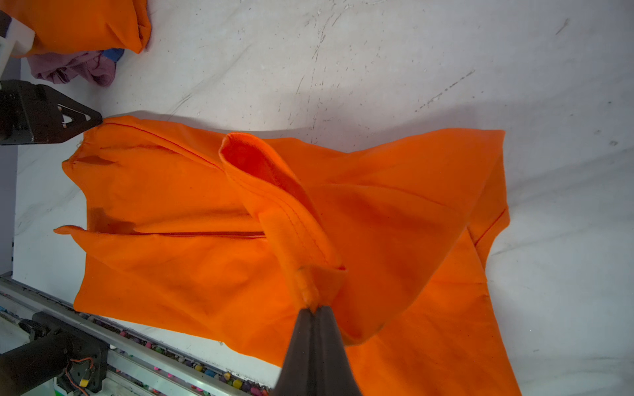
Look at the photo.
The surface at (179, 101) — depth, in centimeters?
30.0 centimeters

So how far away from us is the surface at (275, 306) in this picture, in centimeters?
23.6 centimeters

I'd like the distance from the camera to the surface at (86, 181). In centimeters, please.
32.2 centimeters

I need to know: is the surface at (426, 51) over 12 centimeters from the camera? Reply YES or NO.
YES

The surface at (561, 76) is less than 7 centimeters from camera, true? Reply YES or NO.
NO

